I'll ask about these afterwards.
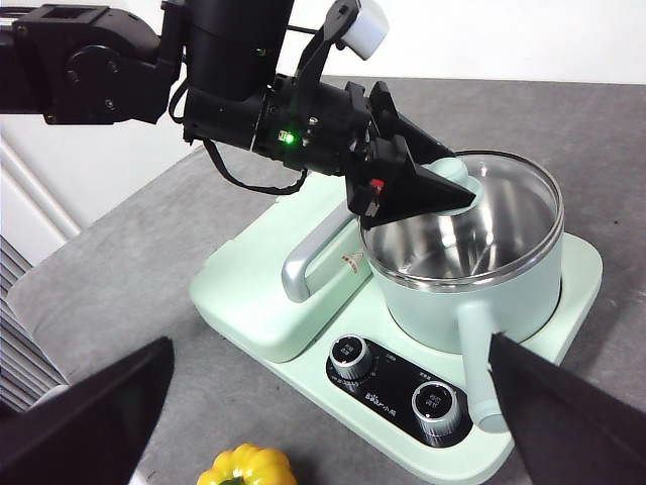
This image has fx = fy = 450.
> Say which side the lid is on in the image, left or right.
right
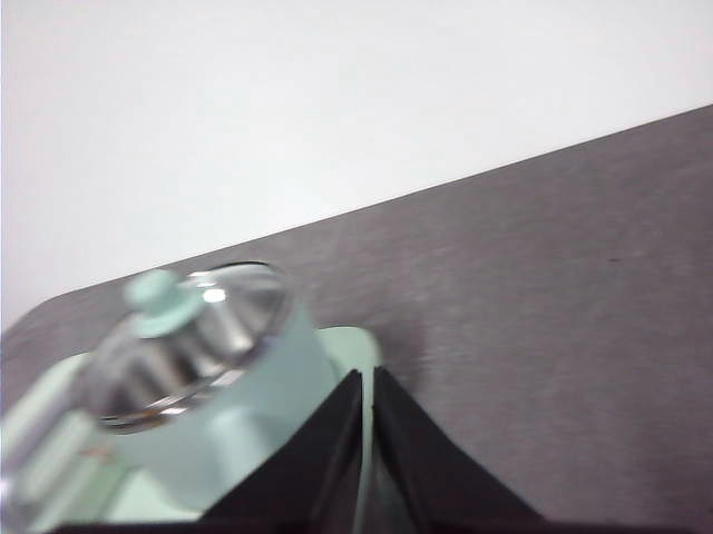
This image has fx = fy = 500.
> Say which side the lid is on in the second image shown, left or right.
left
